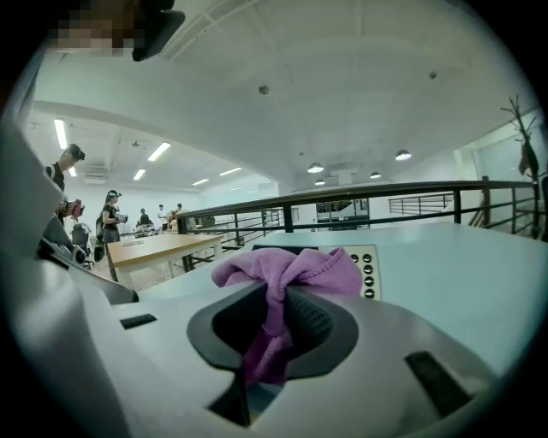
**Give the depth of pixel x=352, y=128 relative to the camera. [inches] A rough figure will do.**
124 inches.

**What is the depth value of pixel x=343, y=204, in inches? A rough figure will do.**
288 inches.

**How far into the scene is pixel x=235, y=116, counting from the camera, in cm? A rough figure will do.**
240 centimeters.

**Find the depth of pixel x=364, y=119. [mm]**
2692 millimeters.

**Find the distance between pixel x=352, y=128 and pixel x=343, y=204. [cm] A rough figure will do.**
499 centimeters.

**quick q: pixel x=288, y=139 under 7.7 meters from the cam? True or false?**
True.

